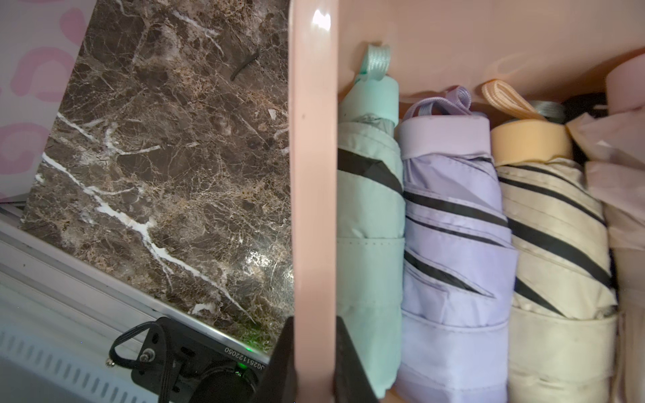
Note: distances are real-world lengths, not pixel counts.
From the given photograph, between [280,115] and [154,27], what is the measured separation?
0.475ft

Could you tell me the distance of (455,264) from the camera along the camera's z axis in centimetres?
10.9

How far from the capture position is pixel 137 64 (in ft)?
0.727

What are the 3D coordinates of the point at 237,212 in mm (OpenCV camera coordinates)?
(-79, 10, 230)

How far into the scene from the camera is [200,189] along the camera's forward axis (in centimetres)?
22.9

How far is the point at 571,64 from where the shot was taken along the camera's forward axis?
0.124 metres

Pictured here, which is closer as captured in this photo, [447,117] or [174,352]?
[447,117]

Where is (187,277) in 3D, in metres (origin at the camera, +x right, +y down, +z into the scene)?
(-0.133, 0.074, 0.235)

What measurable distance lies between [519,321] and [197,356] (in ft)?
0.883

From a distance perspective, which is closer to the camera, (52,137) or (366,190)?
(366,190)

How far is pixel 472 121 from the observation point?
129 mm

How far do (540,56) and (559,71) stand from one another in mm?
26

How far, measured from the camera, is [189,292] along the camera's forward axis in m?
0.237

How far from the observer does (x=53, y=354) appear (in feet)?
0.798

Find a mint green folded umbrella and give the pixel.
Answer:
(370,226)

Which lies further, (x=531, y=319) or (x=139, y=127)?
(x=139, y=127)

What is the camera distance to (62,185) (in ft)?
0.758

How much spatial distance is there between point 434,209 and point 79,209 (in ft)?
1.073
